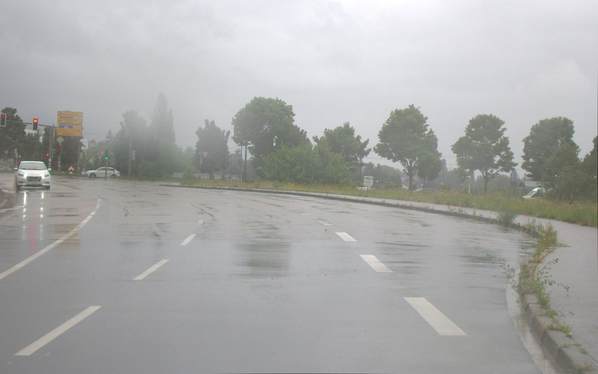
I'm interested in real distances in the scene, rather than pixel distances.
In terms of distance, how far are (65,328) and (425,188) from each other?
48159 millimetres

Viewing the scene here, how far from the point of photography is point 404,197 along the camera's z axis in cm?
5467

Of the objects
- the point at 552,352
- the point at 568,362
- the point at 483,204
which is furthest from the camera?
the point at 483,204

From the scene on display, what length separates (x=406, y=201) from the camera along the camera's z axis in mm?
48474

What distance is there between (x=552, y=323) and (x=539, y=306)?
1786mm

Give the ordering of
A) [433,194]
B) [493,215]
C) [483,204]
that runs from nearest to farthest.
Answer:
[493,215] < [483,204] < [433,194]

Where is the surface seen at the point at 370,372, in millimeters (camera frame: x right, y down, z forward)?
(555, 1413, 8020)

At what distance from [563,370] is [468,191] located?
43477 mm

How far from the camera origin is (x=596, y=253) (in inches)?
753

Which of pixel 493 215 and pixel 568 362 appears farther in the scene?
pixel 493 215

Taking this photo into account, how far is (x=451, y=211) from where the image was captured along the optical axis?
42.2m

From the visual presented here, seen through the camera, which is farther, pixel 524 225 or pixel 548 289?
pixel 524 225

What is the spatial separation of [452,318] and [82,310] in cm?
386

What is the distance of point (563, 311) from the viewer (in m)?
10.9

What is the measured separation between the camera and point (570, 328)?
937cm

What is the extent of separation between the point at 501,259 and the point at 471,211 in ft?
90.0

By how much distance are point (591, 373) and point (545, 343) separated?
2.26 metres

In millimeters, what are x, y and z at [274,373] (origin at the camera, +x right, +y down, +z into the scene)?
(-164, 1396, 7889)

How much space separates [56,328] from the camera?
9.59m

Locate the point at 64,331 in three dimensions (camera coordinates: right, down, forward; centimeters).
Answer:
(-209, 132, 958)

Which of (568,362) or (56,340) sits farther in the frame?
(56,340)

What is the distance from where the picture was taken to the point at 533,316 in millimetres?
10403

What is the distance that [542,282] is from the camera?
508 inches
